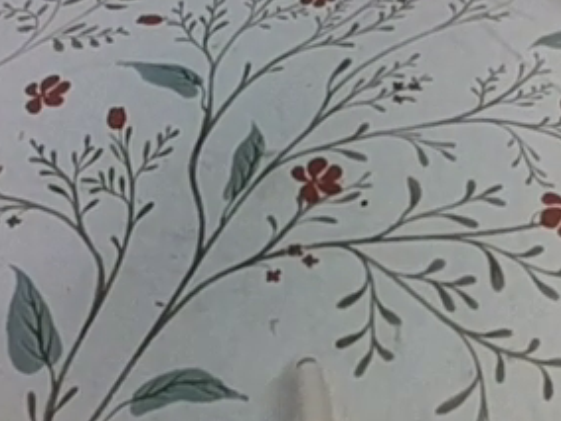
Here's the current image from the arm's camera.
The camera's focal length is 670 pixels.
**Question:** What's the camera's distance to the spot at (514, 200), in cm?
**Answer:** About 18.7 cm

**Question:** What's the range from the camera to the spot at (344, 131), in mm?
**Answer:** About 203 mm

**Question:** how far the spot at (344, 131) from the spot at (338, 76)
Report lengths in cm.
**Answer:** About 2.5 cm

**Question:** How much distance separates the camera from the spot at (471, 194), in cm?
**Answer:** About 18.8 cm

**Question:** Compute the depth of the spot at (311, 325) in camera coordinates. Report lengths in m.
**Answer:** About 0.164 m

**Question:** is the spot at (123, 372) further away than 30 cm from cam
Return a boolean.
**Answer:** False

